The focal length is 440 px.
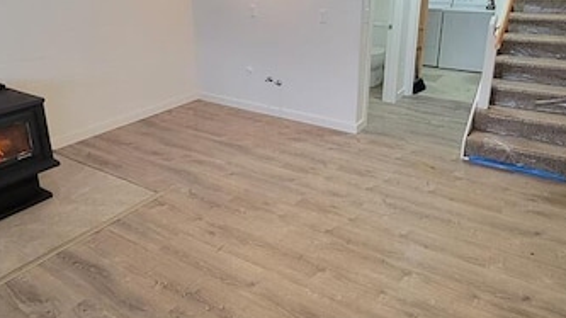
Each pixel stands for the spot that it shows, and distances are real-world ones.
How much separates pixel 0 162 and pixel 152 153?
1.20 meters

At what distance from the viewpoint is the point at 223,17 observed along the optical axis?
4.58 meters

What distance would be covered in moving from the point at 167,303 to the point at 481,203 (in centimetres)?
211

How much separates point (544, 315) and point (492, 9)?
17.0ft

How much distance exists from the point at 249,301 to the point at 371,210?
1120mm

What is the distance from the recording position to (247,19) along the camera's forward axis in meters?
4.43

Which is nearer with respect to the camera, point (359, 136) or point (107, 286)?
point (107, 286)

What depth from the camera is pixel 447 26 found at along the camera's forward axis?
6.57 meters

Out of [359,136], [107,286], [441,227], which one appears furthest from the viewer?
[359,136]

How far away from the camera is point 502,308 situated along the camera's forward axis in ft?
7.10

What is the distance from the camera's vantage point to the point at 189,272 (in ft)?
7.78

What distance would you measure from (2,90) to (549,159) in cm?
401

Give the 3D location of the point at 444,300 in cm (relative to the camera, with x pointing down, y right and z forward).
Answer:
(66, 77, 221)

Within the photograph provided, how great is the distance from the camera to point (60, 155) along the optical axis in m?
3.67

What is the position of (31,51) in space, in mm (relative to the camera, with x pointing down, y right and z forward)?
(-857, -1992, 3411)

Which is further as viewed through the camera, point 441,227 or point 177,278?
point 441,227

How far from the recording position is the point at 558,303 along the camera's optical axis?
2201 millimetres

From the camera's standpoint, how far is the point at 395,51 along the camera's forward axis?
16.4ft

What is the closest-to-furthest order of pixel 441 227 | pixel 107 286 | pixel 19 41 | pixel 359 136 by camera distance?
pixel 107 286 < pixel 441 227 < pixel 19 41 < pixel 359 136

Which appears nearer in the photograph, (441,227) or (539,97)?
(441,227)

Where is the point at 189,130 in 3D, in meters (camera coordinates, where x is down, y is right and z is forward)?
(-0.29, -0.90, 4.25)

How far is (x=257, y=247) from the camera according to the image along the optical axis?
2571 millimetres

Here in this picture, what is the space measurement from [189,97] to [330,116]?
1757 millimetres
